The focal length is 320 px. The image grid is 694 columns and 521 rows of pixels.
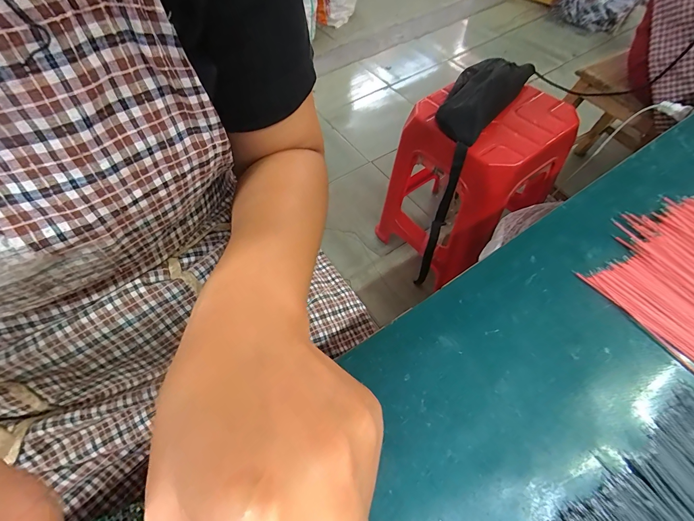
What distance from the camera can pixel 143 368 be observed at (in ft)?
0.874

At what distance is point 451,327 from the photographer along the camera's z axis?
0.213m

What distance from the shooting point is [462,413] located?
0.187 meters

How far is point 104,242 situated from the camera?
17.0 centimetres

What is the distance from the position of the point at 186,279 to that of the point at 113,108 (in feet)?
0.490

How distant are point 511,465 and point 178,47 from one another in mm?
265

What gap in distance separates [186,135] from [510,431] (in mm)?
244

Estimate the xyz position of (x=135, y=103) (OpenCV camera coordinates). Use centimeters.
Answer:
(-9.6, -7.1, 14.4)

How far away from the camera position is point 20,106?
119 mm

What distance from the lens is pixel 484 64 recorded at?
2.152 feet

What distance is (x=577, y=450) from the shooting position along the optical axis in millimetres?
175

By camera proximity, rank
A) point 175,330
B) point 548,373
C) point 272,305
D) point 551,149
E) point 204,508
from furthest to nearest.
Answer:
1. point 551,149
2. point 175,330
3. point 548,373
4. point 272,305
5. point 204,508

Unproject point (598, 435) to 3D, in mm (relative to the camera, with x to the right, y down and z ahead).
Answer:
(142, 99, 178)

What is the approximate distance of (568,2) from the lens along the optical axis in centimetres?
152.5

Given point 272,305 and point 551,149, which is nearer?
point 272,305

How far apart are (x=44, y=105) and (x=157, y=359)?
0.683 ft

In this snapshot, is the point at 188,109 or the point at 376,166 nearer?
the point at 188,109

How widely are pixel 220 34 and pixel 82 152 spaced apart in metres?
0.099

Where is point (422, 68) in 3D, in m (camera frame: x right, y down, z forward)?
(0.376, -0.953, 1.576)

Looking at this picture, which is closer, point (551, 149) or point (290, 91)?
point (290, 91)

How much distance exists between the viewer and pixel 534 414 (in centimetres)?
18.5

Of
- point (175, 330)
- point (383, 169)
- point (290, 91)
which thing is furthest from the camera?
point (383, 169)

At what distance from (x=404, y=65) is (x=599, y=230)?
167.5 centimetres
